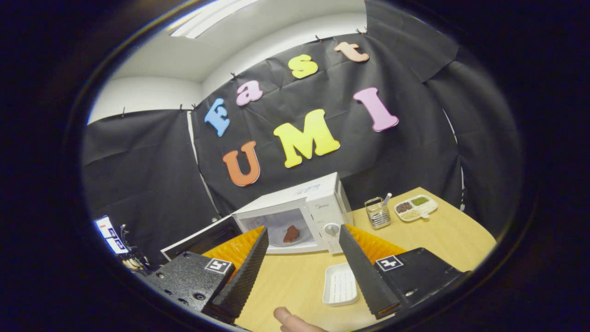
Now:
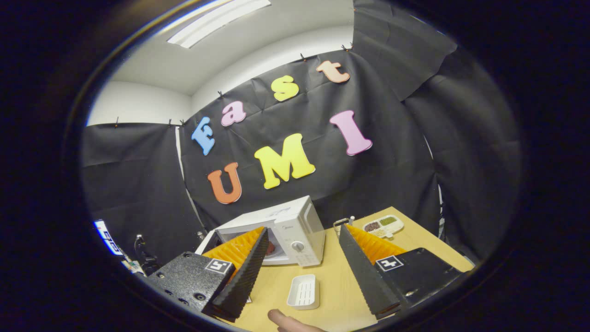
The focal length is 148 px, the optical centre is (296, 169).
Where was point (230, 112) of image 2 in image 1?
[245, 91]
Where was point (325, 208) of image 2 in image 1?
[352, 186]
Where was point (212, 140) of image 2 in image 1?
[226, 120]
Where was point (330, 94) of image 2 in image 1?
[351, 72]
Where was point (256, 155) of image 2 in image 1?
[275, 132]
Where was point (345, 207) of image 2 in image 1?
[372, 186]
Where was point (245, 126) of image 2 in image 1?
[262, 103]
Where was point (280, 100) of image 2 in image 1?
[299, 77]
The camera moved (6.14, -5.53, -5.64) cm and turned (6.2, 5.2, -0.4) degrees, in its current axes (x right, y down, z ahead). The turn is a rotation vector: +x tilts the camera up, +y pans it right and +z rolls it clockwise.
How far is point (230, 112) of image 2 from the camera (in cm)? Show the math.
Match in image 1: (245, 91)
Lens distortion: too large to triangulate
Depth by eye ≈ 106.1 cm
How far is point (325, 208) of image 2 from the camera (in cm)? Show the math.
Match in image 1: (352, 186)
Lens distortion: too large to triangulate
Depth by eye ≈ 84.2 cm
